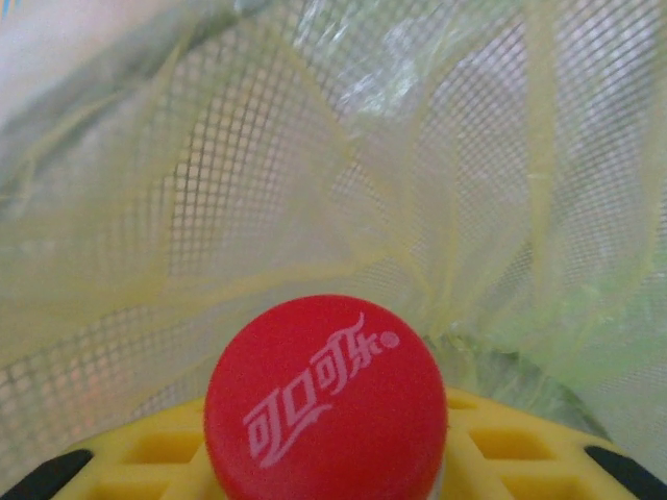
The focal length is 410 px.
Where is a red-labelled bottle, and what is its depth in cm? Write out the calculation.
Pixel: (327, 408)
Endpoints: (206, 397), (444, 397)
Apparent size = 444 - 206 = 238 px
Physical size ≈ 3.3 cm
Distance = focal length · physical size / apparent size = 410 · 3.3 / 238 = 5.7 cm
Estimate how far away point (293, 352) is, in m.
0.06
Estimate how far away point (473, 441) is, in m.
0.07
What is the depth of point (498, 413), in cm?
7.4
